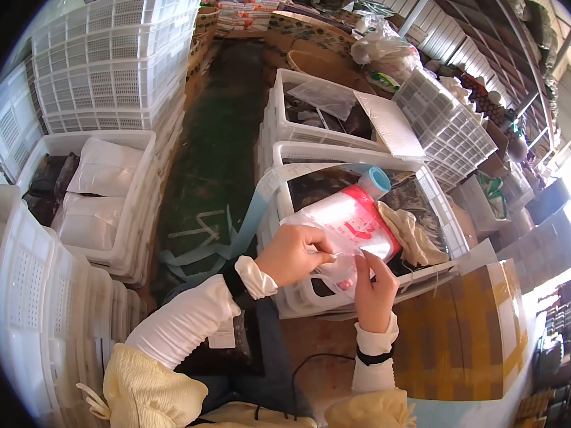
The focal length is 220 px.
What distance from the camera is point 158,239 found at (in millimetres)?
840

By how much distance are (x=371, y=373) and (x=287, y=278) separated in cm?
22.8

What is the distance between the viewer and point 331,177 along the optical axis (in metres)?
0.566

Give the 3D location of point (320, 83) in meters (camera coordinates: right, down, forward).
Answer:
(0.133, -0.545, 0.788)

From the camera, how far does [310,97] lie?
0.730 meters

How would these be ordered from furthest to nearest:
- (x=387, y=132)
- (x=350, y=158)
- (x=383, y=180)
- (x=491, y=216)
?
1. (x=491, y=216)
2. (x=387, y=132)
3. (x=350, y=158)
4. (x=383, y=180)

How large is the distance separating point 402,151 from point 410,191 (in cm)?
16.3

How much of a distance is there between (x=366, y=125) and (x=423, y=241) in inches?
17.53

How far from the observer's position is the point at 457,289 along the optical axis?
36.9 cm

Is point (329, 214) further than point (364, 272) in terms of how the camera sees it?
Yes

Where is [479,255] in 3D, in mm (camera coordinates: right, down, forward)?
(620, 131, 491)

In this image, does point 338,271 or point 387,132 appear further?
point 387,132

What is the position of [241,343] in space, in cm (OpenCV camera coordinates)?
(-8.6, 23.8, 35.1)

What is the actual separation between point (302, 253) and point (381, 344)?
18.4cm

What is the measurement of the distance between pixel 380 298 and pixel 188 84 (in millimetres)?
1255

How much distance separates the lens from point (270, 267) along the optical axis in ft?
0.878

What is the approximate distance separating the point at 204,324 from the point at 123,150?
0.583m

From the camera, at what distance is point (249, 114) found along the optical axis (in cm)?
151.0

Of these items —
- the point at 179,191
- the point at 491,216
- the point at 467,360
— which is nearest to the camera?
the point at 467,360

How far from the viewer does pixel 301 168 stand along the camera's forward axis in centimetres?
49.3

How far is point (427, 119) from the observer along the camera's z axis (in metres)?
0.793

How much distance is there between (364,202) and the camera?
20.29 inches
